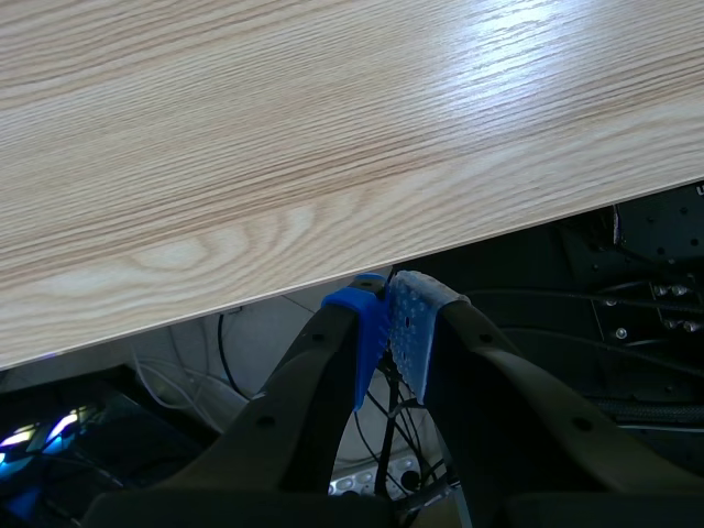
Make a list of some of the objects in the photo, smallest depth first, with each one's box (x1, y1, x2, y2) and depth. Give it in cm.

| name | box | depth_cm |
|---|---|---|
| black cable | [464, 288, 704, 314] | 36.7 |
| black cable | [585, 396, 704, 425] | 37.0 |
| black cable | [501, 327, 704, 378] | 37.7 |
| black cable | [374, 382, 399, 497] | 60.7 |
| white power strip | [328, 451, 420, 499] | 88.0 |

